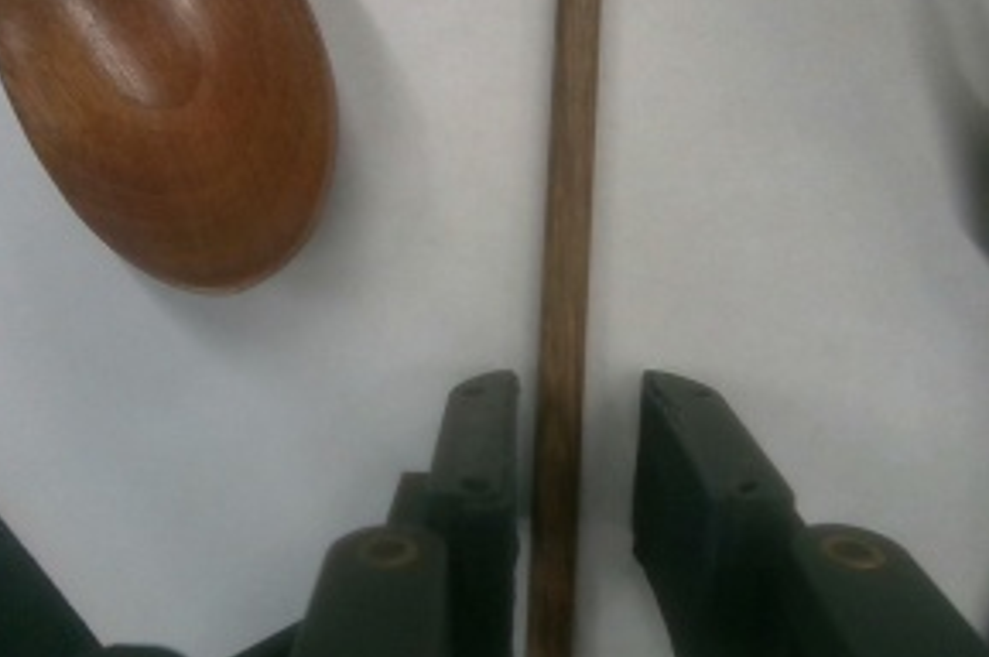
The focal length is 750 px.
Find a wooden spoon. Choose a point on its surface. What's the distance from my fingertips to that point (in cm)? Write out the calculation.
Where the fingertips would meet: at (571, 424), depth ≈ 11.2 cm
Wooden spoon: at (162, 63), depth ≈ 9.0 cm
Ahead = object depth - fingertip depth = 9.0 - 11.2 = -2.2 cm
Right of the fingertips ≈ -5.1 cm
Down from the fingertips ≈ -4.5 cm
Total distance = √(ahead² + right² + down²) = √((-2.2)² + (-5.1)² + (-4.5)²) = 7.1 cm
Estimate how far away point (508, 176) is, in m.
0.109
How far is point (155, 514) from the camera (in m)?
0.116
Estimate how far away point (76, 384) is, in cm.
11.4
